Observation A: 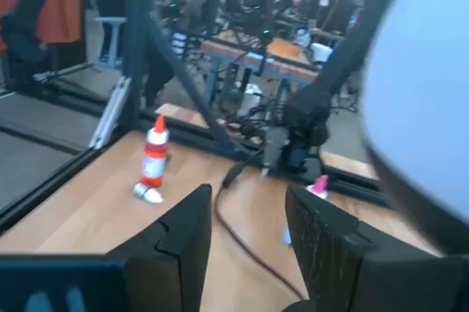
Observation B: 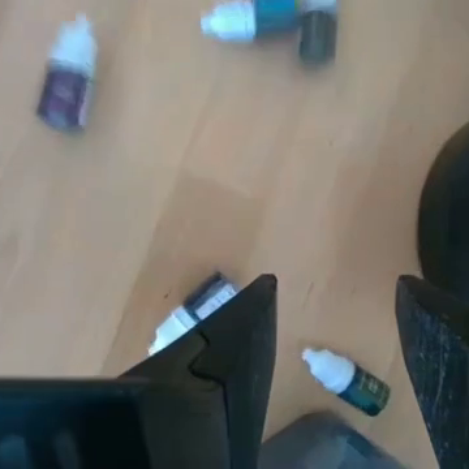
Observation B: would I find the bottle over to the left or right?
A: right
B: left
A
